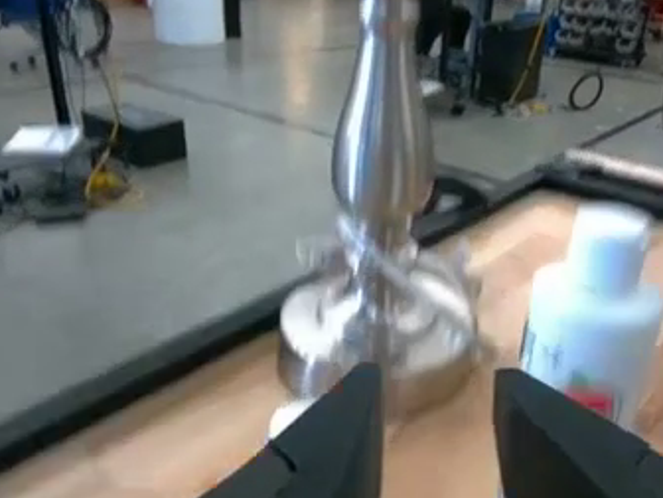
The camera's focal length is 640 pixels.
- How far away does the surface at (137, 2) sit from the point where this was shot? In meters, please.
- 6.60 m
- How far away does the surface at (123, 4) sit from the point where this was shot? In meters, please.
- 6.64 m
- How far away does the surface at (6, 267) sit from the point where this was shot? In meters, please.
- 2.33 m
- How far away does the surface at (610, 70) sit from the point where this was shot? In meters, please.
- 5.42 m
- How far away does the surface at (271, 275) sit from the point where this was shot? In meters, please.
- 2.30 m
